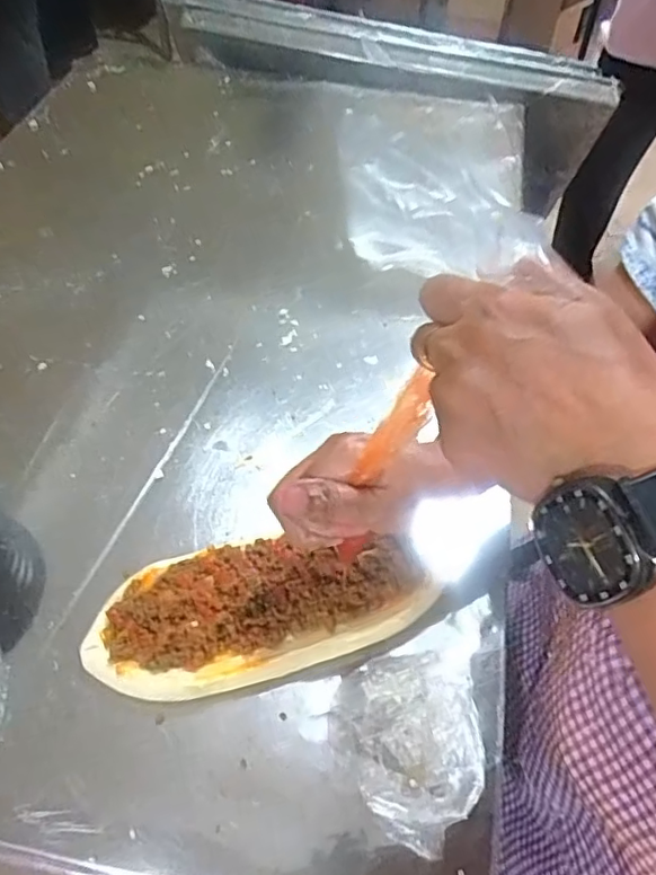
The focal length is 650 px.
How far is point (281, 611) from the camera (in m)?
0.390
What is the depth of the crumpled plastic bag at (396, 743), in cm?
35.8
